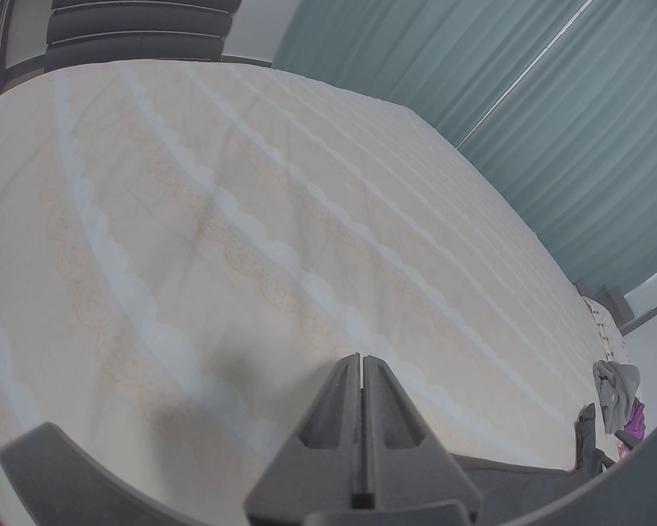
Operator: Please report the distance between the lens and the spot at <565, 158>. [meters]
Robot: approximately 0.764 m
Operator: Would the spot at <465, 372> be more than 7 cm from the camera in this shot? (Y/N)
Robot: Y
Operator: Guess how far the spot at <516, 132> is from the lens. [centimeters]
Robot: approximately 87.6 cm
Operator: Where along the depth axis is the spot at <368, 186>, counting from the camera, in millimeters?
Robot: approximately 238 mm
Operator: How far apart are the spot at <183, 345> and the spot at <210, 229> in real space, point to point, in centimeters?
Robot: approximately 6.6 cm
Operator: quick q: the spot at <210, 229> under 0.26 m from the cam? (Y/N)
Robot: Y
